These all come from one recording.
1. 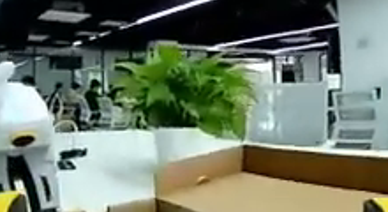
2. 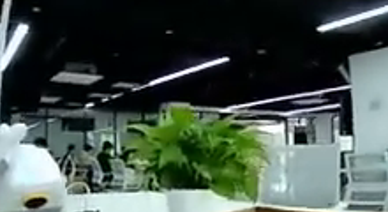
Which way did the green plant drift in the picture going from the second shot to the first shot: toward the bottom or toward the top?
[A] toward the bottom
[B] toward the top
[B]
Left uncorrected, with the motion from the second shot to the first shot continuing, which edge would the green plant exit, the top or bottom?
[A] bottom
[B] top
[B]
